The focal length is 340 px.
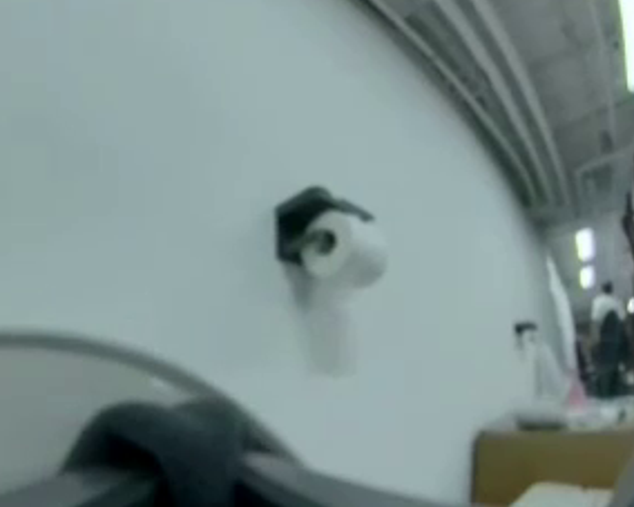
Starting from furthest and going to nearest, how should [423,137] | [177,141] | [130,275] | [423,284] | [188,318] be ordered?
[423,137], [423,284], [177,141], [188,318], [130,275]

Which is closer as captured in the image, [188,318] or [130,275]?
[130,275]

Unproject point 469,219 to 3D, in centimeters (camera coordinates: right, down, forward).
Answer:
(67.8, -15.1, 154.8)

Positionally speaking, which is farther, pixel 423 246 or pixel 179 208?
pixel 423 246

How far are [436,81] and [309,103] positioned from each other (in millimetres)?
1679

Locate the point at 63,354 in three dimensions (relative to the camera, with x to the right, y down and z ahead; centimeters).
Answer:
(-7.3, 3.0, 7.6)

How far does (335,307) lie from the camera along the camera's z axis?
2.049ft

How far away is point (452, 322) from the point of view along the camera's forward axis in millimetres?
1053

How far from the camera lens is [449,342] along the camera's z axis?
100.8 centimetres

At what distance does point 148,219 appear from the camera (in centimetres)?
38.6

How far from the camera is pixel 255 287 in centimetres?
49.0

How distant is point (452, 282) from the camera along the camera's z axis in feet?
3.738

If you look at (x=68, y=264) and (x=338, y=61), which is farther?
(x=338, y=61)

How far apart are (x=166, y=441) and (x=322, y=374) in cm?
49.8

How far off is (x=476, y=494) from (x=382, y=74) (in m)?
1.481

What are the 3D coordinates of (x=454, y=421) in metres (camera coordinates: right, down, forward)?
(0.416, 0.458, 0.929)

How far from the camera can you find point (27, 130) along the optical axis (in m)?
0.292

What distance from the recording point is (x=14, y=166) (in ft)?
0.886

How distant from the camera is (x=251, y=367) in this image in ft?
1.457

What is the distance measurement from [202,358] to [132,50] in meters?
0.497

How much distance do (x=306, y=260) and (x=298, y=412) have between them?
0.766ft

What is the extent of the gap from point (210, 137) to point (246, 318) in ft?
0.967

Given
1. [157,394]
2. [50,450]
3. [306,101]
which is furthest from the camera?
[306,101]
